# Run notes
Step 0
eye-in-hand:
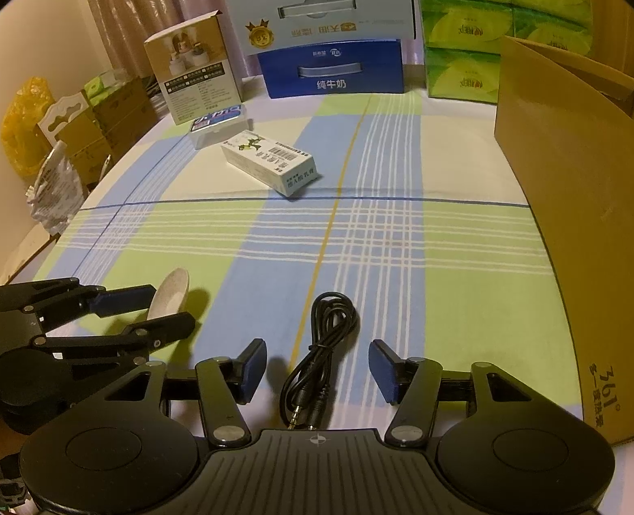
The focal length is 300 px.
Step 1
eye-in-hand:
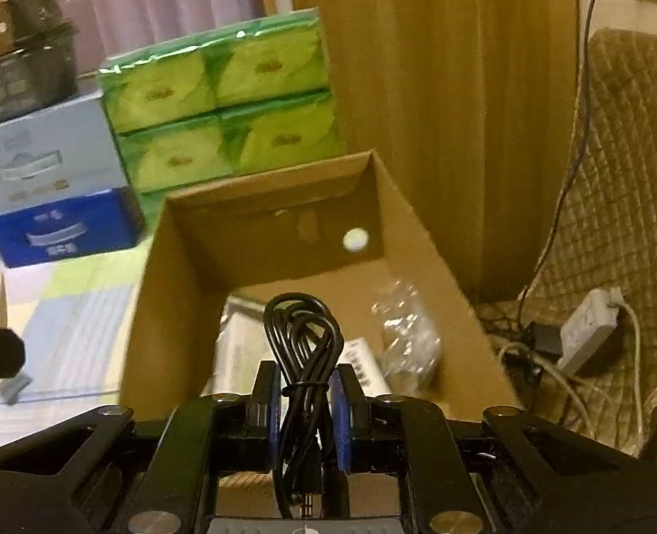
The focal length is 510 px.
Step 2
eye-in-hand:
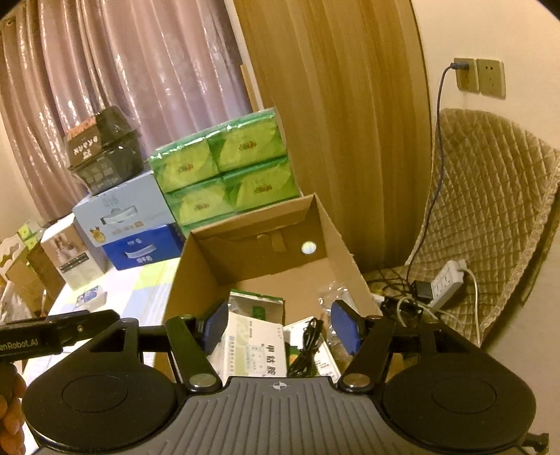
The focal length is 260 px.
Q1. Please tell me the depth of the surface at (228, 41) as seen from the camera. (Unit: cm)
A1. 109.4

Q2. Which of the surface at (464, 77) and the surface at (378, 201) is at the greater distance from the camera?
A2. surface at (378, 201)

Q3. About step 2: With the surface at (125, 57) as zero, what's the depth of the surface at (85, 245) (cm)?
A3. -47.8

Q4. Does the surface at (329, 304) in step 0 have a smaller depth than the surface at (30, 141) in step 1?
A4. yes

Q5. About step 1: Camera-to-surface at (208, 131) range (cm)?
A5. 58.2

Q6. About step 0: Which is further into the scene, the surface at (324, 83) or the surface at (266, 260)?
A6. surface at (324, 83)

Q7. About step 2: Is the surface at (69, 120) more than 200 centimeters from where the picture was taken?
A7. no

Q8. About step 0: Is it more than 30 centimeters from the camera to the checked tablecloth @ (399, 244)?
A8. no

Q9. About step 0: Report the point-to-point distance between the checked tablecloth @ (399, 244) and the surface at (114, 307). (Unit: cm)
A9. 21.6

